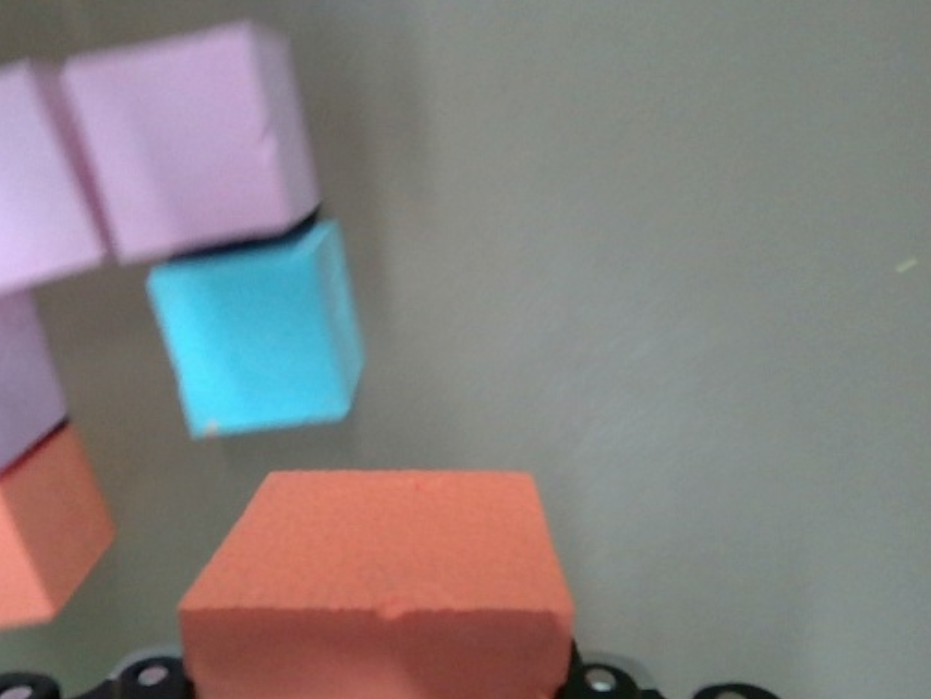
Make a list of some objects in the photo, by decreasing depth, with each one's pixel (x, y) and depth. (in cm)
- blue foam cube: [260, 336], 24.9 cm
- purple foam cube: [196, 141], 22.6 cm

